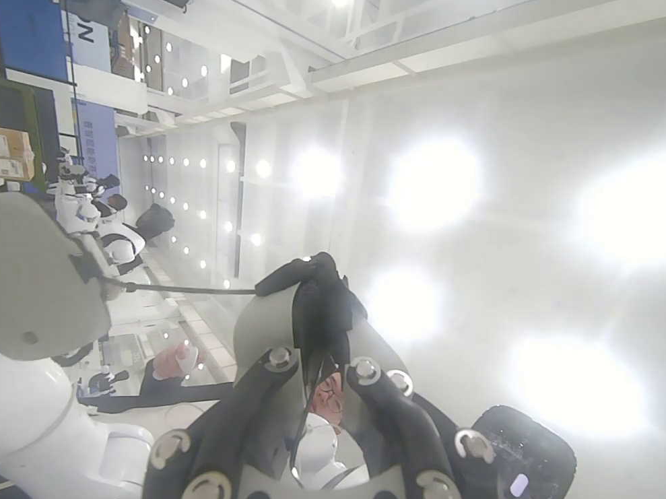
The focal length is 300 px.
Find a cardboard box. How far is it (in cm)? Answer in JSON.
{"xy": [6, 151], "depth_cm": 140.9}
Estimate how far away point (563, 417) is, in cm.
325.7
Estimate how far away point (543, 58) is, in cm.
307.9
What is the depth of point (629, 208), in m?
2.769
